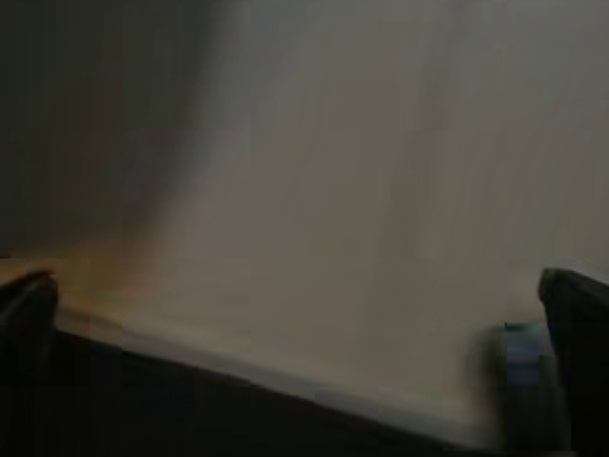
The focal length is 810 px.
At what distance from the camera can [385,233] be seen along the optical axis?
2.275 ft

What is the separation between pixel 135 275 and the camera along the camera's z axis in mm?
754

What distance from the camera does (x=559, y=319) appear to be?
109mm

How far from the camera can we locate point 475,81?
678mm

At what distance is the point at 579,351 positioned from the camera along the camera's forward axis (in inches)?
4.04

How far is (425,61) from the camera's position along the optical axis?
0.685 meters

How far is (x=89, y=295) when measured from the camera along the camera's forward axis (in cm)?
76.2

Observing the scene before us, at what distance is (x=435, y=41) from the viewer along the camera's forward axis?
0.683 meters

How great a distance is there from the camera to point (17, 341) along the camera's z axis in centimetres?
8.9
